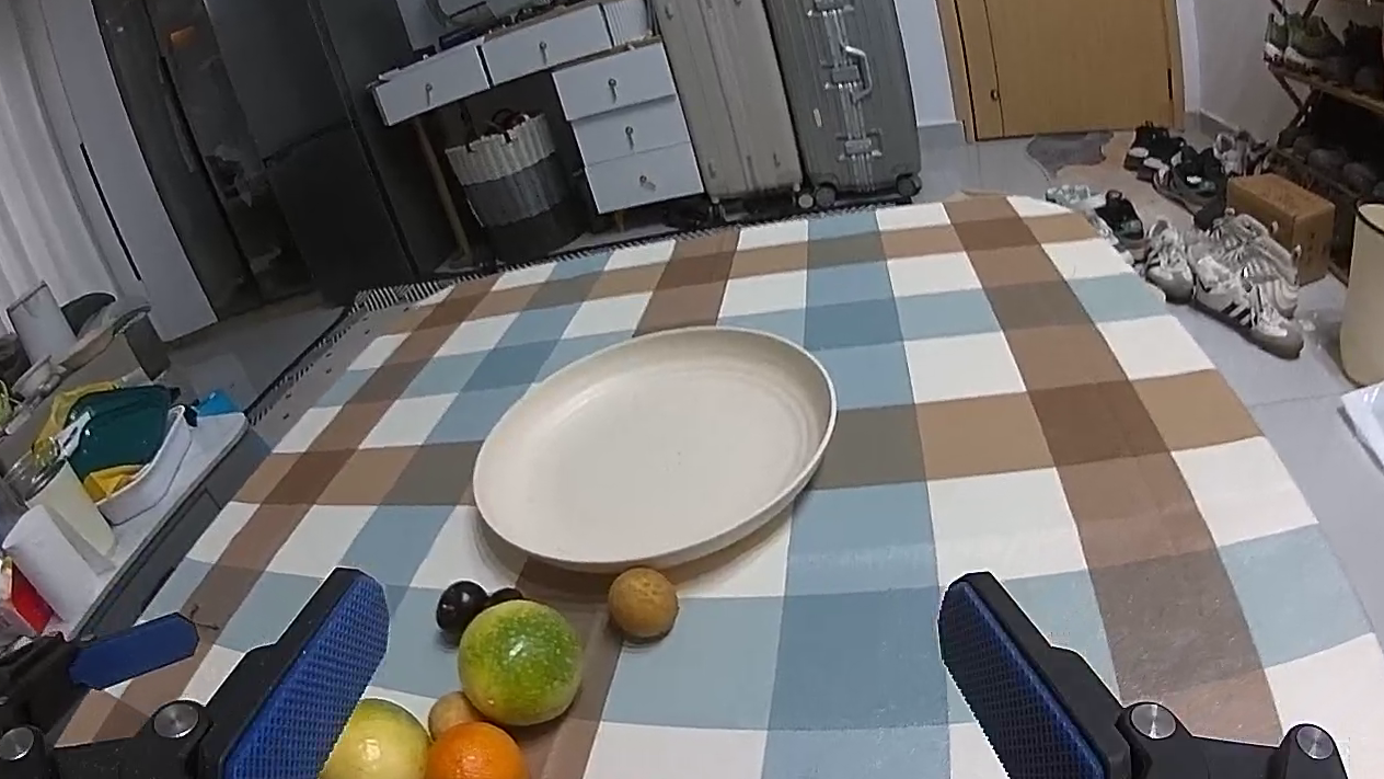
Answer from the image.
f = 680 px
<question>Quick check: the small tan fruit at <641, 599> wider than 1 cm? Write 1 for yes and 0 for no.</question>
<answer>1</answer>
<question>How far is the small tan fruit at <641, 599> from me, looking through this camera?</question>
<answer>About 25.9 cm.</answer>
<question>Let me know the depth of the plate at <677, 442>.</question>
<answer>About 37.4 cm.</answer>
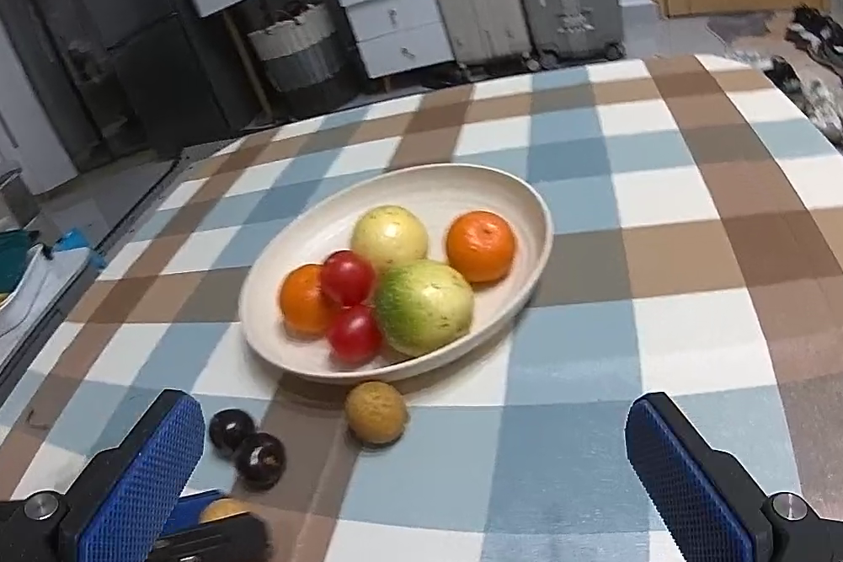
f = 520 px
<question>How far is the red tomato at <346, 276> from me, looking through this camera?</question>
<answer>About 27.2 cm.</answer>
<question>Let me know the depth of the green fruit at <421, 303>.</question>
<answer>About 23.7 cm.</answer>
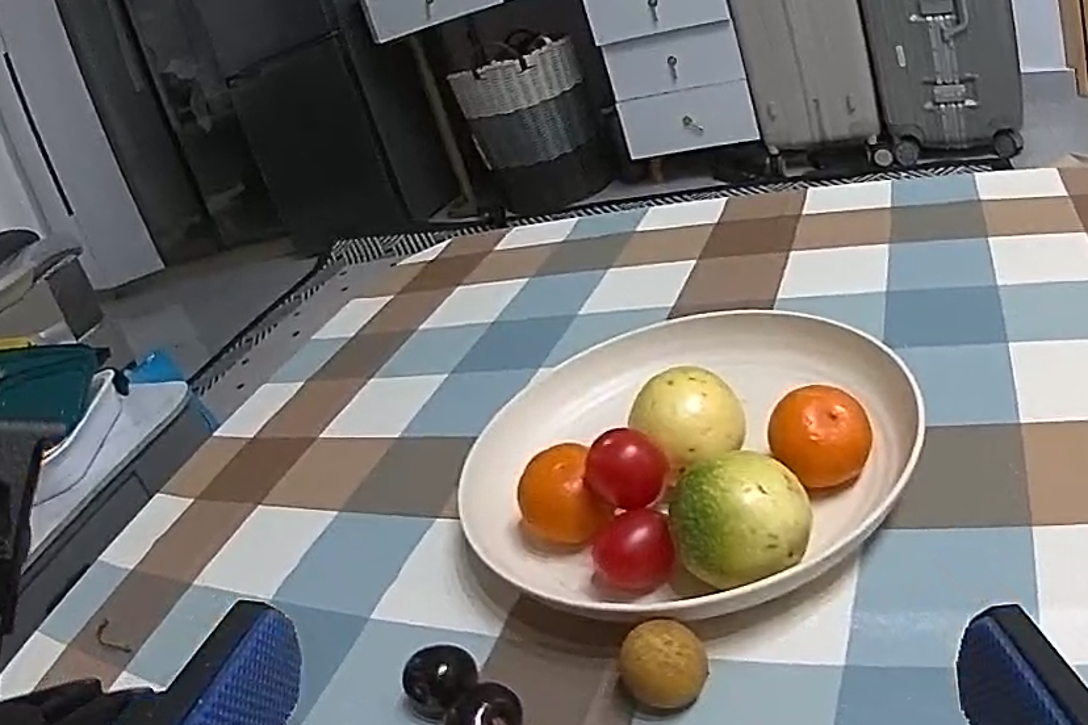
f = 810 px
<question>How far is the plate at <770, 353> from me, looking through this camera?</question>
<answer>About 39.4 cm.</answer>
<question>Let me know the depth of the yellow-green round fruit at <660, 657>.</question>
<answer>About 24.0 cm.</answer>
